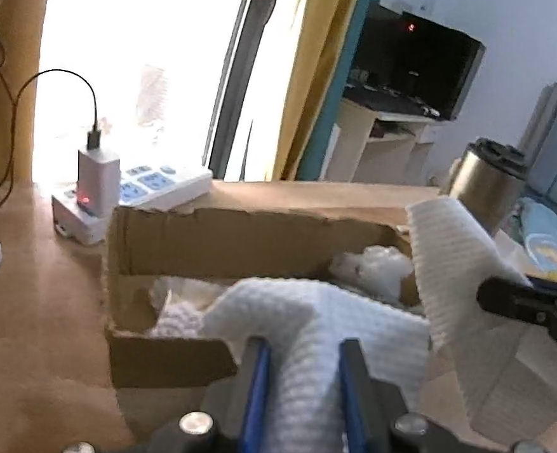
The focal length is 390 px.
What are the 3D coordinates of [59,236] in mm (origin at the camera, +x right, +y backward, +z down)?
(-215, -340, 7)

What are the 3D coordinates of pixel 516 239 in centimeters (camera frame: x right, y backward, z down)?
(96.6, -138.1, 3.8)

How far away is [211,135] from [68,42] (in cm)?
70.6

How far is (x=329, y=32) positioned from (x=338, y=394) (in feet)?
3.56

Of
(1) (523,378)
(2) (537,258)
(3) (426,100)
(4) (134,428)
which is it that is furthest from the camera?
(3) (426,100)

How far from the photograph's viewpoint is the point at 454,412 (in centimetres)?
27.6

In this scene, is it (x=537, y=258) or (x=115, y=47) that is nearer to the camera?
(x=537, y=258)

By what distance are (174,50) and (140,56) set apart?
0.525ft

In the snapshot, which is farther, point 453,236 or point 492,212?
point 492,212

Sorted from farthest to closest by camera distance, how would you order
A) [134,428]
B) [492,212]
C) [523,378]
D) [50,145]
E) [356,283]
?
[50,145]
[492,212]
[356,283]
[134,428]
[523,378]

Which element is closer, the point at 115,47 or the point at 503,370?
the point at 503,370

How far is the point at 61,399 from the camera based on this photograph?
207 millimetres

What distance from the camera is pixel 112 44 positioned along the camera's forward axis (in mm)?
1330

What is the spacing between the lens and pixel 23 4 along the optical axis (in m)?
0.33

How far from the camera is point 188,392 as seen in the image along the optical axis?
0.24m

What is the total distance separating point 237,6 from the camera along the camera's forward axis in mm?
1147

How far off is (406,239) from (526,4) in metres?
2.09

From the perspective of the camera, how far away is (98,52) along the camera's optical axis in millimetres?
1316

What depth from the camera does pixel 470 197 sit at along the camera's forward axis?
0.42 metres

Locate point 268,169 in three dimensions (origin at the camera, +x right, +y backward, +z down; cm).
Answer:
(-2.9, -109.0, -15.9)

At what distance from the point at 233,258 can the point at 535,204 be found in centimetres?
181.4

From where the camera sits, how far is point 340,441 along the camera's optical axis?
9.4 cm

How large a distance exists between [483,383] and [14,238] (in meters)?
0.40
